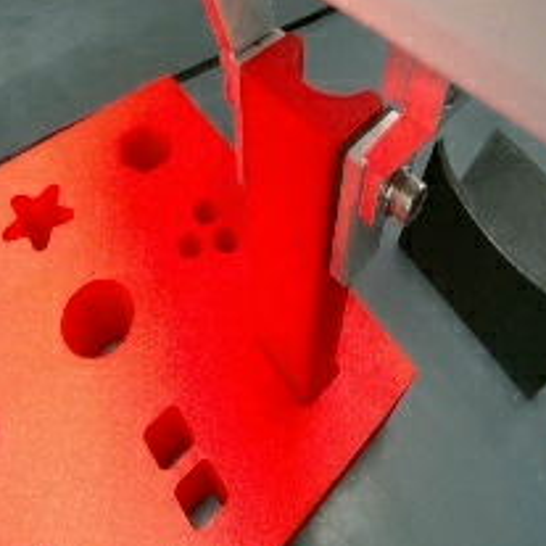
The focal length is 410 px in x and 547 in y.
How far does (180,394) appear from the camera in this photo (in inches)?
7.64

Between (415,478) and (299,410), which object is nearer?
(299,410)

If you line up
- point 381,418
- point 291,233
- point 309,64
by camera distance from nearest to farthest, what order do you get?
point 291,233, point 381,418, point 309,64

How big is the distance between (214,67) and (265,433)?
0.943 feet

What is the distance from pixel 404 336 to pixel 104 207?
7.86 inches

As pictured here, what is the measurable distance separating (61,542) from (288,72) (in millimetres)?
159

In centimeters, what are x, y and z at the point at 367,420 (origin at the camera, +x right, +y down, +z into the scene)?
(4.6, 5.4, 19.9)

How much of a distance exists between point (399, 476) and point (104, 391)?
165 mm

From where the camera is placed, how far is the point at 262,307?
185 mm

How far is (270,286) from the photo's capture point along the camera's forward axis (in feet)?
0.555

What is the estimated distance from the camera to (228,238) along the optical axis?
0.800 feet

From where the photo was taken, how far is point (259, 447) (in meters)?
0.186

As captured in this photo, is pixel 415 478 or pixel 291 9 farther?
pixel 291 9

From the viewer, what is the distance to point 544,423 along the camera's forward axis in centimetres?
25.6

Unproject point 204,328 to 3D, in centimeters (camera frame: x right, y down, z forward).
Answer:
(-3.5, 2.1, 21.1)

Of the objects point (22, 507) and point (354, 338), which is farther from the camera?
point (354, 338)

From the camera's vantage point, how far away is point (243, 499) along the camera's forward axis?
175 mm

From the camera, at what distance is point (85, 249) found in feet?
0.743

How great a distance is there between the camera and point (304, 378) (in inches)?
7.22

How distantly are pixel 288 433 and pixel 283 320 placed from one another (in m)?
0.044

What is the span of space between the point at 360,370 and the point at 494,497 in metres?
0.105

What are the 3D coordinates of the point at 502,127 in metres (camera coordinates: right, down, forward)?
(0.215, -0.102, 0.386)

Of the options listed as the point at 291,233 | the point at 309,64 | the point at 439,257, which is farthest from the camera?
the point at 309,64
